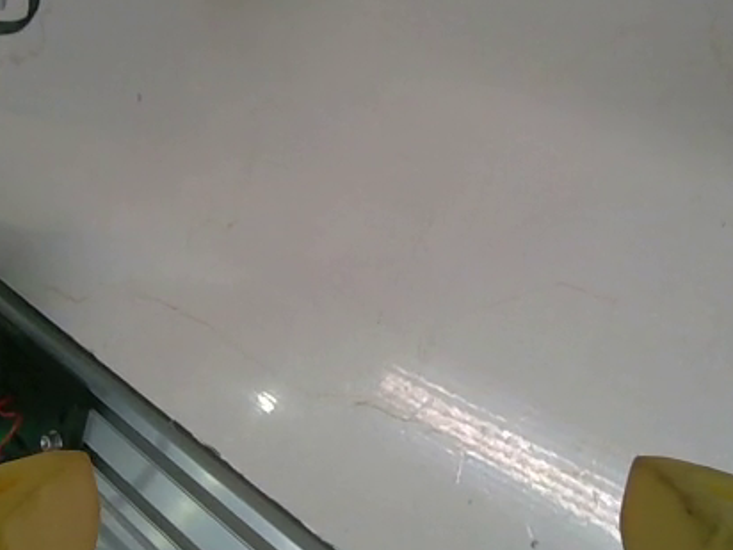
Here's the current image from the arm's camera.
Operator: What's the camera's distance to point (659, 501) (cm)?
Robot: 8.6 cm.
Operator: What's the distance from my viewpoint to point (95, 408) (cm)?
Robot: 40.3 cm.
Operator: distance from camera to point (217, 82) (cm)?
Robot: 34.3 cm.
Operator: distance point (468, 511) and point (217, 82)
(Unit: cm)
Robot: 22.9 cm.
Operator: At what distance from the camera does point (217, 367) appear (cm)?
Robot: 34.4 cm.
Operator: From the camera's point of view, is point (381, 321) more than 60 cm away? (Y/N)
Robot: N.
